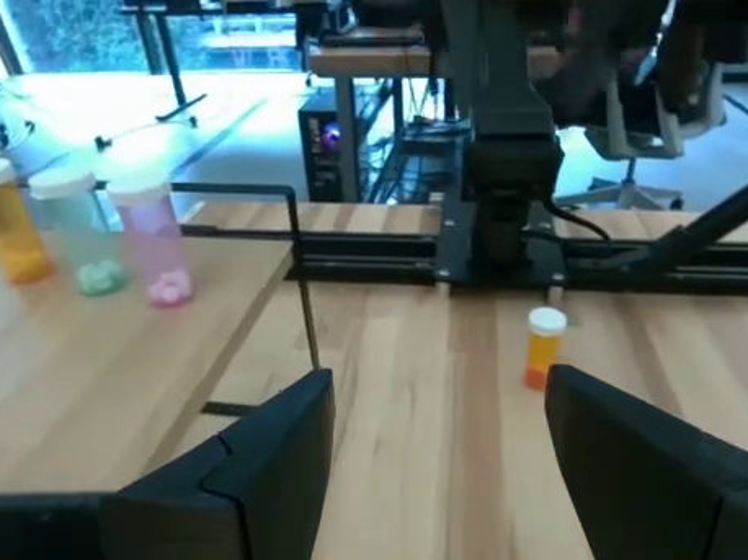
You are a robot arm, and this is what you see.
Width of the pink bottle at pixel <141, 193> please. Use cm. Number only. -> 2.3
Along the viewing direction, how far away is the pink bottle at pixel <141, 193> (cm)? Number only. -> 22.8
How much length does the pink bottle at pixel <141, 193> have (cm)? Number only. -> 6.3
